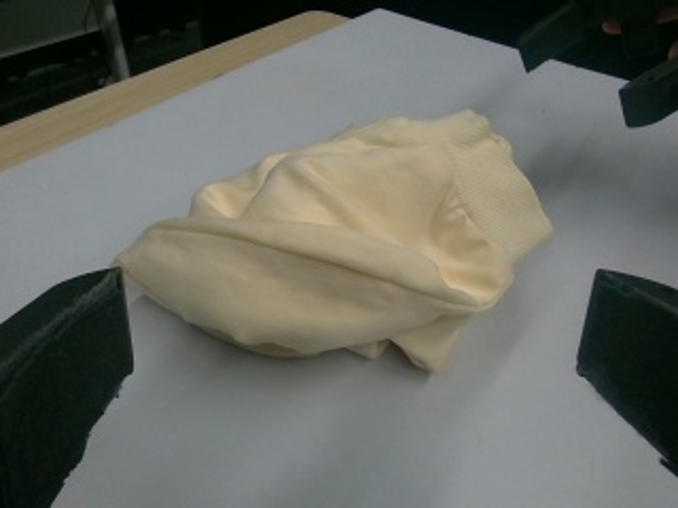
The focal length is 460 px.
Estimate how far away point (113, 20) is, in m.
1.61
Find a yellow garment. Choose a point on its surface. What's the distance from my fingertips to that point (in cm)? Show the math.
Where the fingertips would meet: pixel (352, 284), depth ~ 11.4 cm
Yellow garment: pixel (352, 246), depth ~ 17.6 cm
Forward = object depth - fingertip depth = 17.6 - 11.4 = 6.2 cm
Right of the fingertips ~ 0.5 cm
Down from the fingertips ~ -1.0 cm
Total distance = sqrt(forward**2 + right**2 + down**2) = sqrt(6.2**2 + 0.5**2 + (-1.0)**2) = 6.3 cm
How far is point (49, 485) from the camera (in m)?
0.06
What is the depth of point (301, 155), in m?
0.21
